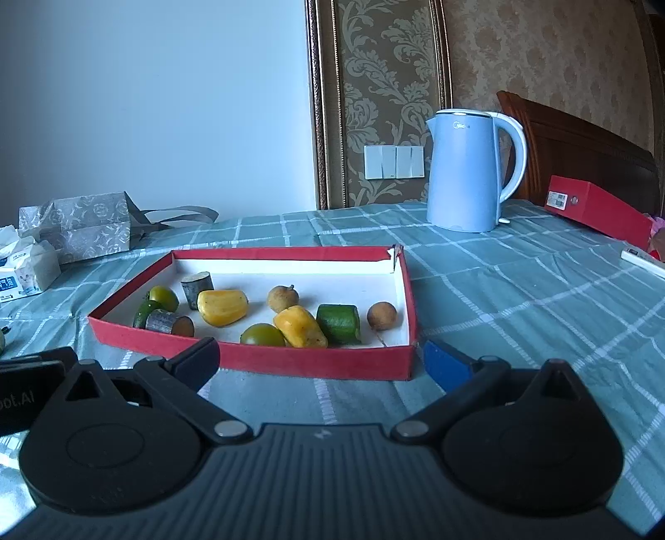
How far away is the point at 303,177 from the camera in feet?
2.619

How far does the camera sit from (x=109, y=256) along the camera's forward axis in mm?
502

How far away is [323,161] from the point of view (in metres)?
0.740

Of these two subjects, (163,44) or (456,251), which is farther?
(163,44)

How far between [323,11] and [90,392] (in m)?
0.864

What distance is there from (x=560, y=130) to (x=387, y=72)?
75.5 cm

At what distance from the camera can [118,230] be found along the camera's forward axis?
19.88 inches

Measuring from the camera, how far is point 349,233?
1.801 ft

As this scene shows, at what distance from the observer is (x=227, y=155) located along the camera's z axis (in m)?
0.749

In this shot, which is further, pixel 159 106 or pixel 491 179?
pixel 159 106

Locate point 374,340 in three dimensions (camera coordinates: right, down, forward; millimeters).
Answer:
(47, 67, 265)

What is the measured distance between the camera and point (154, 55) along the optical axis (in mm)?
602

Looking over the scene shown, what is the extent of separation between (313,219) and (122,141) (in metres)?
0.583

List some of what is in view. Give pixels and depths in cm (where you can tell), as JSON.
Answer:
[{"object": "red tray", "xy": [291, 362], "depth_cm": 22.1}, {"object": "blue kettle", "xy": [470, 170], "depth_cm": 50.9}, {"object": "white remote", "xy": [644, 262]}, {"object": "red box", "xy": [599, 210]}]

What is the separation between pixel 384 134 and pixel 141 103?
663 millimetres

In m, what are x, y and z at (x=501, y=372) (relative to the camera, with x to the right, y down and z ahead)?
(0.052, 0.032, 0.075)

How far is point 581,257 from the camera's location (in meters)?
0.395

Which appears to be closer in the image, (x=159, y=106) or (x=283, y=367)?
(x=283, y=367)
